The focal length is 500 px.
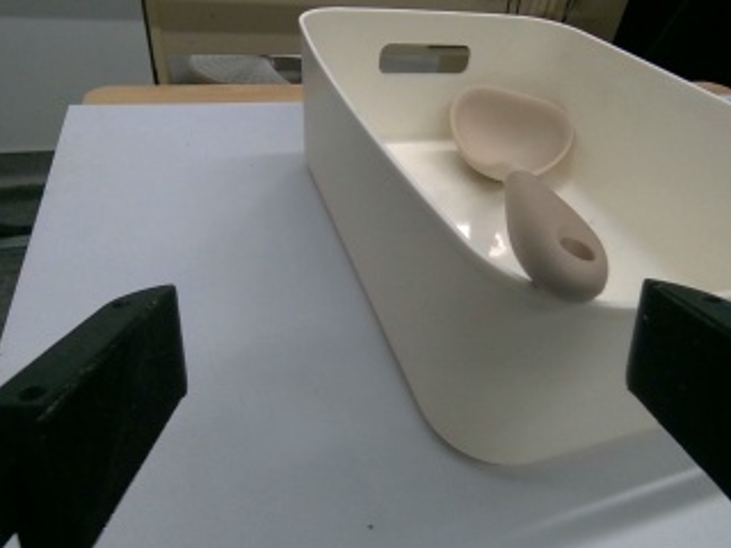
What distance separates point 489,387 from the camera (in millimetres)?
157

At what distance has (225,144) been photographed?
354mm

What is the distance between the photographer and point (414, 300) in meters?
0.182

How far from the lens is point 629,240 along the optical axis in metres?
0.312

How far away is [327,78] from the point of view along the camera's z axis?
0.220m

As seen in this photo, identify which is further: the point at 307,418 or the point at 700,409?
the point at 307,418

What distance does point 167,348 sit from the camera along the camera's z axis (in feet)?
0.287

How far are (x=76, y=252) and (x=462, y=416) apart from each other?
21.0 centimetres

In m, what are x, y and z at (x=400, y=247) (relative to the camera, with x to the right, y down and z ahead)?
(0.013, -0.010, 0.184)

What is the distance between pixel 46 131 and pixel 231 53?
0.534 metres

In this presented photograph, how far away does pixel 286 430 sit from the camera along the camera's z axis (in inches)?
7.59

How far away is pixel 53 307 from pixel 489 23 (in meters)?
0.325

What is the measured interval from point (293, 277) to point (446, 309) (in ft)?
0.389

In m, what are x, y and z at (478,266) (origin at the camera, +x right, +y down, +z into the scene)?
(0.030, -0.002, 0.134)

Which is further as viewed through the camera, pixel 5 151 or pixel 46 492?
pixel 5 151

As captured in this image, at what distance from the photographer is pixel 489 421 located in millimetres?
168

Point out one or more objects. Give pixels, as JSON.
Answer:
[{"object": "cream plastic bin", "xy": [576, 206]}, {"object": "beige ladle", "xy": [533, 195]}]

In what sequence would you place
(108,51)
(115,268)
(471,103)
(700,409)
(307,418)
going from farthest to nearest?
(108,51) → (471,103) → (115,268) → (307,418) → (700,409)
